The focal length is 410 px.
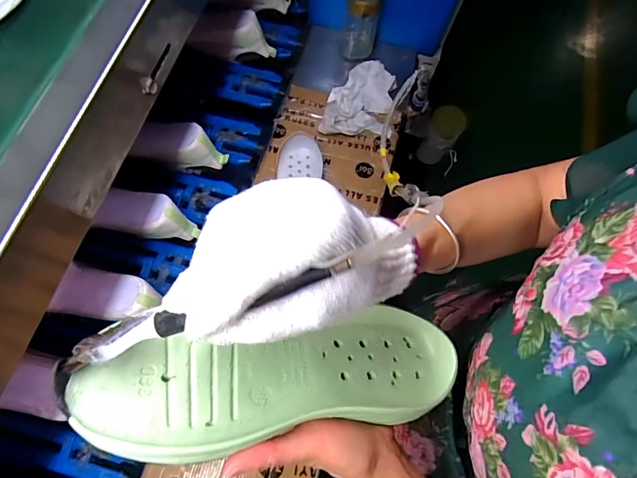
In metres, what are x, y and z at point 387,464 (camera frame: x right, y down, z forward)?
(0.049, 0.162, 0.290)

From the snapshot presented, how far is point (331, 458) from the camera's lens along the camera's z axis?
0.27 meters

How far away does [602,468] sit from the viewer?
0.577 feet

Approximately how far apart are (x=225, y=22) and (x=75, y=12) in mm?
476

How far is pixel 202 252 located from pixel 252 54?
28.19 inches

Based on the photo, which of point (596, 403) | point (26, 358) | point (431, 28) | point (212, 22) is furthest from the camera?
point (431, 28)

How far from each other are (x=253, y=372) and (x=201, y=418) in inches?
1.75

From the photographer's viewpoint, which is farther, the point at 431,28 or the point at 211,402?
the point at 431,28

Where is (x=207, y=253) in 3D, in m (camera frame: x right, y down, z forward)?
(-0.061, 0.008, 0.221)

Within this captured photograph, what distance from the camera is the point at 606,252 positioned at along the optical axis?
0.21 m

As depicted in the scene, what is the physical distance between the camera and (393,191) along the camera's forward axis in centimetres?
47.1

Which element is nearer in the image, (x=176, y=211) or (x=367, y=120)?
(x=176, y=211)

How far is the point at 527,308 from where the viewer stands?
24.9 centimetres

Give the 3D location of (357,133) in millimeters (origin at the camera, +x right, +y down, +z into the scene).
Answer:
(74, -197, 759)

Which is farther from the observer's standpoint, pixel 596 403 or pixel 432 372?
pixel 432 372

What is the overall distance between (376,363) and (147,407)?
164 mm

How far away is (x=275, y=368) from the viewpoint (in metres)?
0.28

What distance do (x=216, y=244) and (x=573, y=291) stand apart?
0.643 ft

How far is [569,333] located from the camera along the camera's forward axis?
0.697 feet

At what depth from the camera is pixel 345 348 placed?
0.31 meters

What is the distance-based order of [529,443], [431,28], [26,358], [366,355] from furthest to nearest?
[431,28] → [26,358] → [366,355] → [529,443]

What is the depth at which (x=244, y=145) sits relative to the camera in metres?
0.78

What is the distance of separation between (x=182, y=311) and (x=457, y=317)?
317mm
